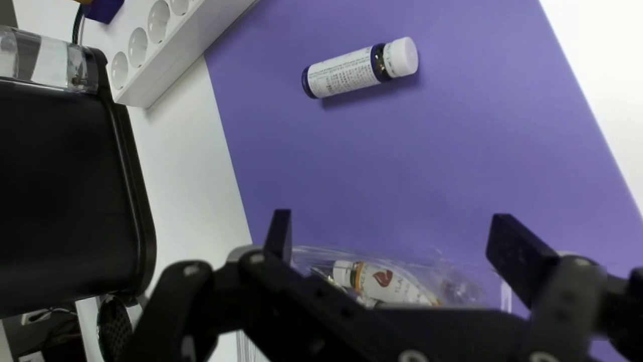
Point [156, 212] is 0.0 inches above the table.
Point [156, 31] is 1.3 inches above the table.
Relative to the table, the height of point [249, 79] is 0.0 inches.
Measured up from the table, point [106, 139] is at 0.8 inches.
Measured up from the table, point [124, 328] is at 1.3 inches.
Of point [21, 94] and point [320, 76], point [320, 76] is lower.
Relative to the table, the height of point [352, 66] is 0.9 inches.
